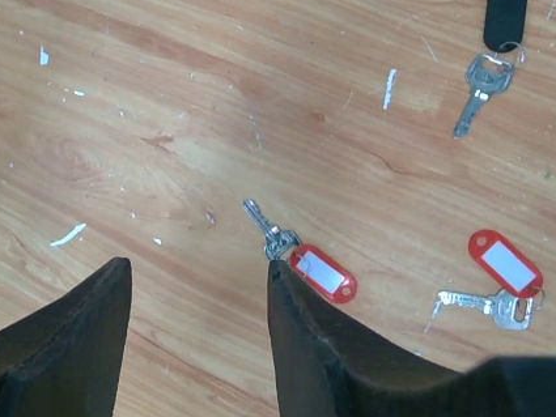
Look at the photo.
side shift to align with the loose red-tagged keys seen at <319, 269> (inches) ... right 3
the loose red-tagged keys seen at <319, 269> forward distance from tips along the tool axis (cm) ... 10
